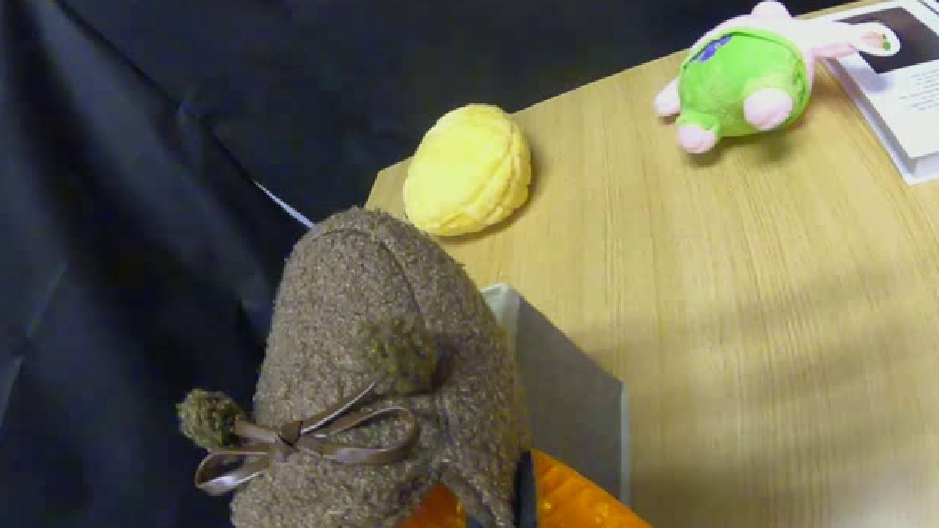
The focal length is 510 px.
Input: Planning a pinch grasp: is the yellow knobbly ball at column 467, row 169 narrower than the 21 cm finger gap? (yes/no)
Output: Yes
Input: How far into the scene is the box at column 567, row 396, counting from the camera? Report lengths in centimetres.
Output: 27.3 cm
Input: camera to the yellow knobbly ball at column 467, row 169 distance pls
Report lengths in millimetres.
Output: 524 mm
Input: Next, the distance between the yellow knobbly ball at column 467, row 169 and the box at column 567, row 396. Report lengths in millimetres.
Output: 323 mm
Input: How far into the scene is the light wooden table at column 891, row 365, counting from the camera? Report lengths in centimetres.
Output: 25.1 cm
